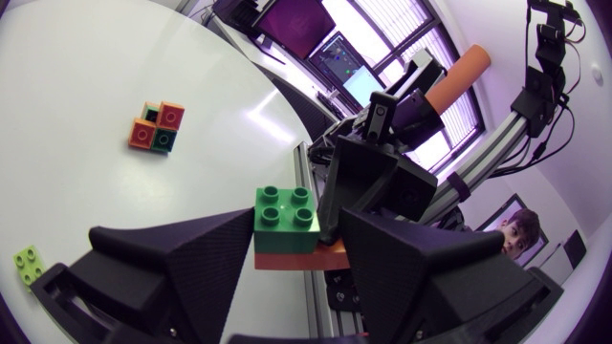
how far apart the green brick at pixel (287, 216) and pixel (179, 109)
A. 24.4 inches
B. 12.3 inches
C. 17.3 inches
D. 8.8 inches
D. 8.8 inches

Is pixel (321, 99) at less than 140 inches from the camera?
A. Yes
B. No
A. Yes

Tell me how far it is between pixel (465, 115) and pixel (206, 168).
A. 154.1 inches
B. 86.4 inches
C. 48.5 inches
A. 154.1 inches

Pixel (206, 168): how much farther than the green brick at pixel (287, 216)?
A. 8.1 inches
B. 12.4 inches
A. 8.1 inches

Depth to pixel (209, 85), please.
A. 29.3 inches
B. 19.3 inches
B. 19.3 inches

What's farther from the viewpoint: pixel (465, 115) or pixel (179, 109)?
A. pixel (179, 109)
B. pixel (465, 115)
B. pixel (465, 115)

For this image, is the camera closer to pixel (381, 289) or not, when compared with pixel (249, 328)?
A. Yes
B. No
A. Yes

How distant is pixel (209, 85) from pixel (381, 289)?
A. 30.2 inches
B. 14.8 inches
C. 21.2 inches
C. 21.2 inches

